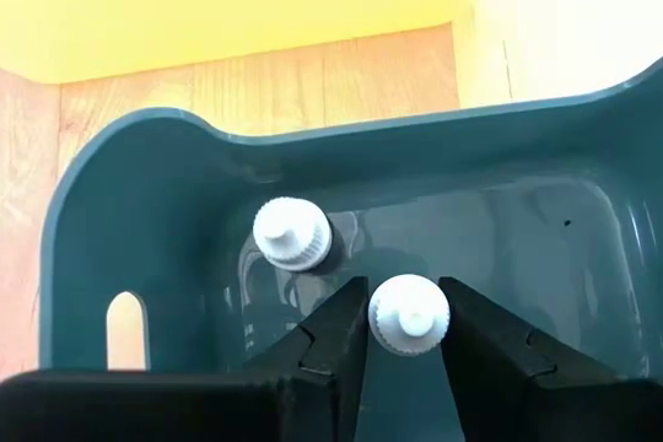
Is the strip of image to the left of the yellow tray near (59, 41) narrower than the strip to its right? yes
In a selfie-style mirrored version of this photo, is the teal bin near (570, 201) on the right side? no
